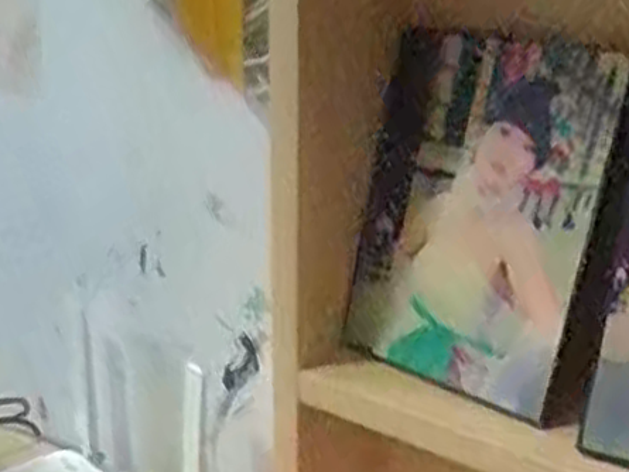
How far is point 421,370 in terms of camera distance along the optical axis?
1.709ft

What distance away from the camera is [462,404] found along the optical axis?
49.8 cm

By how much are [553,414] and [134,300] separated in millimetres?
506

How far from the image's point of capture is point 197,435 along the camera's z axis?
2.814 ft

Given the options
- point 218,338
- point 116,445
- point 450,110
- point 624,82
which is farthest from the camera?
point 116,445

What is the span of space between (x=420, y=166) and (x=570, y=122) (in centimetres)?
8.6

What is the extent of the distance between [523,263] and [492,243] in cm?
2.0

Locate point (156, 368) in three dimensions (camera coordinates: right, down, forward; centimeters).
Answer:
(-14.7, 12.2, 89.8)

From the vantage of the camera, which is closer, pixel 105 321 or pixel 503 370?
pixel 503 370

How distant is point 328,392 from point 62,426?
609 millimetres

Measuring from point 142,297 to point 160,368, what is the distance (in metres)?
0.068

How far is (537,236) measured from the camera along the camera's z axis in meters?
0.481

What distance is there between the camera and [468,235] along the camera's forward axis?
0.508m

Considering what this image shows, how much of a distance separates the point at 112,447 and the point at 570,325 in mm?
633

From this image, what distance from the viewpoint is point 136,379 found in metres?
0.922

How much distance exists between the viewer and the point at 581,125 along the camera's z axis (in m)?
0.470

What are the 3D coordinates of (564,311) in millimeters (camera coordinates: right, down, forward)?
(118, 36, 472)

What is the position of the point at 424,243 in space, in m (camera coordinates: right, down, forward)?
(0.058, 0.004, 0.527)

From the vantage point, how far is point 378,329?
54.5cm

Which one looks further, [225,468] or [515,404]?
[225,468]

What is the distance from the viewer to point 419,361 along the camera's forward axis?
0.522m

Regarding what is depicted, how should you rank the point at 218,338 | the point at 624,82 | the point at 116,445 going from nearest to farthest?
1. the point at 624,82
2. the point at 218,338
3. the point at 116,445

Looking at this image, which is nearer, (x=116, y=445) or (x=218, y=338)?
(x=218, y=338)
